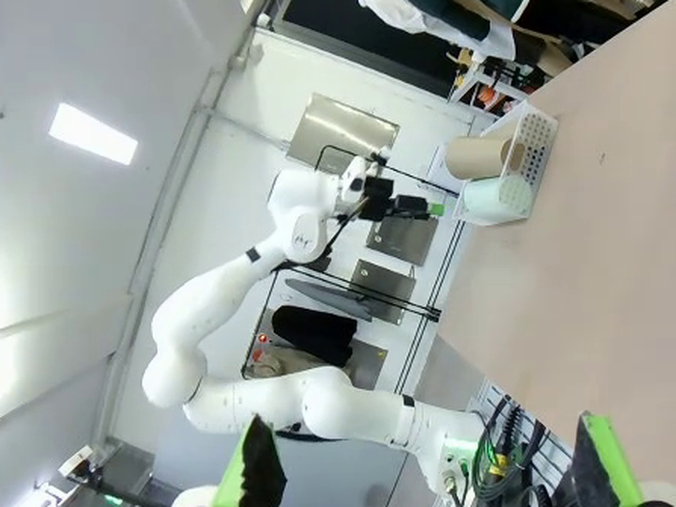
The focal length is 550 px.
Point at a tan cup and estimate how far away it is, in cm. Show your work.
Pixel: (472, 158)
Edge pixels: (484, 138), (484, 177)
Size in the image = 177 - 138 = 39 px
Real size: about 7.2 cm
Depth = focal length * real size / size in the image = 550 * 7.2 / 39 = 101.5 cm
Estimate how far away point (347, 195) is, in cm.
104.0
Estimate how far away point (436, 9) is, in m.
2.107
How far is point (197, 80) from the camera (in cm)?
376.4
